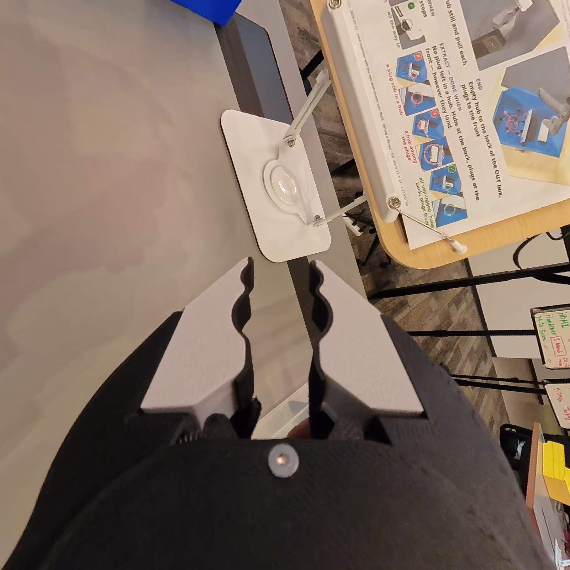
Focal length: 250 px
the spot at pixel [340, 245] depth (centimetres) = 49
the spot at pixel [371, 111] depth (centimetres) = 24
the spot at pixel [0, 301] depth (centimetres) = 19
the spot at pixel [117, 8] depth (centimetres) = 28
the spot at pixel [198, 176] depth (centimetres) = 31
